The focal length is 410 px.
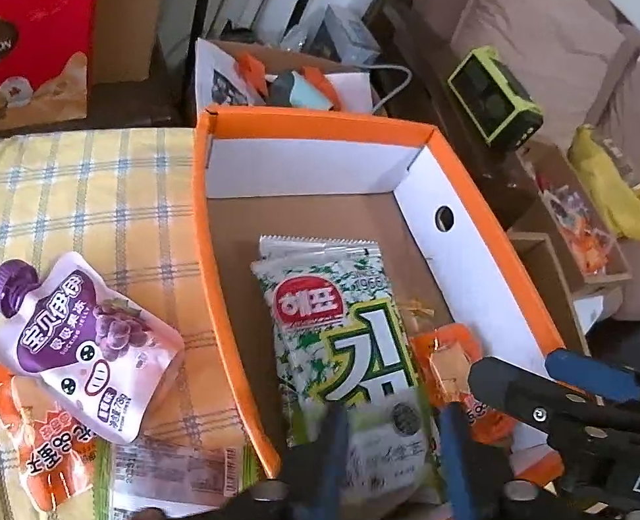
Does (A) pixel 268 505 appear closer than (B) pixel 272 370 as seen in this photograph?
Yes

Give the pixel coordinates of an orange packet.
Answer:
(50, 446)

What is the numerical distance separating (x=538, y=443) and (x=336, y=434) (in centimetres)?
18.7

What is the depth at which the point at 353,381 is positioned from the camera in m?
0.205

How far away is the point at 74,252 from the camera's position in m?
0.226

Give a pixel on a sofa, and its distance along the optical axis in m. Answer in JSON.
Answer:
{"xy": [563, 37], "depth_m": 0.745}

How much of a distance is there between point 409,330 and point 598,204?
877mm

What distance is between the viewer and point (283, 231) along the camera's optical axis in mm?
287

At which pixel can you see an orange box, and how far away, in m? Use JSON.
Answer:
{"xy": [201, 255], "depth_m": 0.173}

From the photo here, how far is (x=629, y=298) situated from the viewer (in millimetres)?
877

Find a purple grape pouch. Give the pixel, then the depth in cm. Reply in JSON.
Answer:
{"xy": [83, 347], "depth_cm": 17.4}

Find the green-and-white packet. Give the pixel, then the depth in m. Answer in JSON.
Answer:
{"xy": [386, 459], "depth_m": 0.181}

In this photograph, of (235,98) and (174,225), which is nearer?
(174,225)

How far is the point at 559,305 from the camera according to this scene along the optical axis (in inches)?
19.74

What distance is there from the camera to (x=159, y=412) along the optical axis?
0.193 metres

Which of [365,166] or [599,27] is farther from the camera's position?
[599,27]

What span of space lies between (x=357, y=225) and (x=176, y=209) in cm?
13.6

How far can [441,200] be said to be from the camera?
11.58 inches

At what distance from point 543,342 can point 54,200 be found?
33.8cm

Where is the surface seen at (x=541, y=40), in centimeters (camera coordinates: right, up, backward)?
(46.7, 52.1, -73.3)

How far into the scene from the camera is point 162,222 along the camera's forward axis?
10.21 inches

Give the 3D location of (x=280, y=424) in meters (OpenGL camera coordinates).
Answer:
(-0.024, -0.088, -0.211)

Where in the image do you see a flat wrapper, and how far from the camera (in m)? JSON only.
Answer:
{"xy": [182, 472], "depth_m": 0.168}
